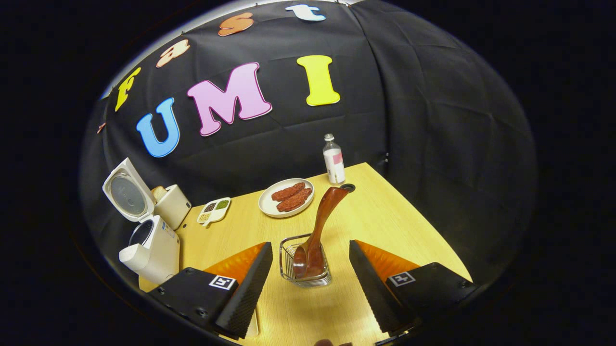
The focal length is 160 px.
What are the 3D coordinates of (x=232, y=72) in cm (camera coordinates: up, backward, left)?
(53.4, -47.2, 34.3)

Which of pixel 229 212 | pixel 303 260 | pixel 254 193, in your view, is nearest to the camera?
pixel 303 260

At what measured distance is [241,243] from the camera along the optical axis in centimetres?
37.9

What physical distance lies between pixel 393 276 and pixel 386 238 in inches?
10.55

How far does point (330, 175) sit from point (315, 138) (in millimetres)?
268

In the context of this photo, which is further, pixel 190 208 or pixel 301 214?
pixel 190 208

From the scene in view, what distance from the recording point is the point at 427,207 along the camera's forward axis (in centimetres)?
64.0

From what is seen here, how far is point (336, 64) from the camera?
1.779 ft

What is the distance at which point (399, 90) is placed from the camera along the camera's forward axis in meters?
0.55

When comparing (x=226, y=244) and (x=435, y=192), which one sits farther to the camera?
(x=435, y=192)

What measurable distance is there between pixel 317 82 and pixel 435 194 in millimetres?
842

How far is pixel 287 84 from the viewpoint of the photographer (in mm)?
561

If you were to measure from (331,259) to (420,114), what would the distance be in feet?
2.44

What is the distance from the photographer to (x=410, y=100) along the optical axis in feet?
1.73

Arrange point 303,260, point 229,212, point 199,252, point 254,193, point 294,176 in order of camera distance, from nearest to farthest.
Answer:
point 303,260 → point 199,252 → point 229,212 → point 254,193 → point 294,176

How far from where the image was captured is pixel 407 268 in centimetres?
7.1

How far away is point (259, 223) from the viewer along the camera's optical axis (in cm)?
45.3

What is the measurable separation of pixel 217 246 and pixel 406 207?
571 mm

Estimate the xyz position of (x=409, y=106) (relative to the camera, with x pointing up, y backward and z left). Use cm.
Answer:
(38.0, -54.9, -48.4)

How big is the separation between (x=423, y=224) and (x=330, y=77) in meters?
0.74

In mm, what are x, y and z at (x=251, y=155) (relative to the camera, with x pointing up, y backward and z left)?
(113, -683, 264)

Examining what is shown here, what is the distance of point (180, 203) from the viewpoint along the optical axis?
0.56 m

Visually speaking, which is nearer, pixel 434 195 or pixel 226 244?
pixel 226 244
